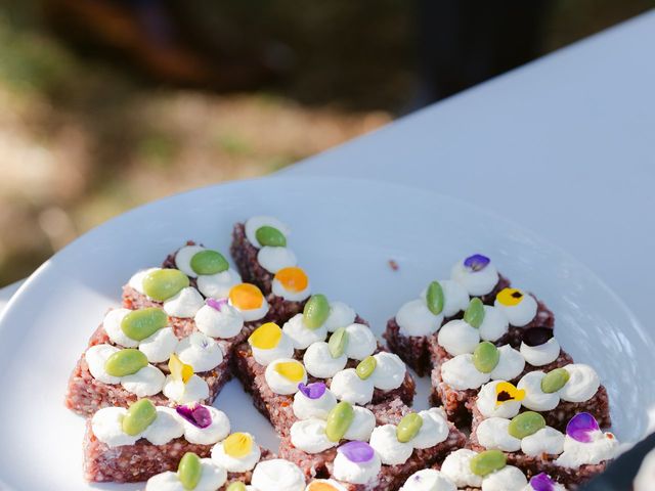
<question>distance from the green pea garnish seen at (143, 322) to the dessert slice with flowers seen at (143, 362)? I need it in inches.</question>
<answer>0.6 in.</answer>
<question>For this image, determine the depth of pixel (570, 410).
A: 12.1 in
B: 21.9 in</question>
<answer>B: 21.9 in</answer>
<question>What's the distance from my viewpoint to the green pea garnish seen at (143, 322)?
A: 66.6 in
B: 115.3 in
C: 38.5 in
D: 22.2 in</question>
<answer>D: 22.2 in</answer>
<question>Is pixel (438, 112) nearer the camera than pixel (358, 341) is?
A: Yes
B: No</question>
<answer>B: No</answer>
<question>Tell me how far into the scene the dessert slice with flowers seen at (143, 362) sits, measured from the camera.
A: 21.9 in
B: 5.1 in
C: 45.2 in
D: 10.6 in</question>
<answer>A: 21.9 in</answer>
<question>How far from the camera would you say pixel (262, 293) is?
A: 23.6 in
B: 14.8 in</question>
<answer>A: 23.6 in</answer>
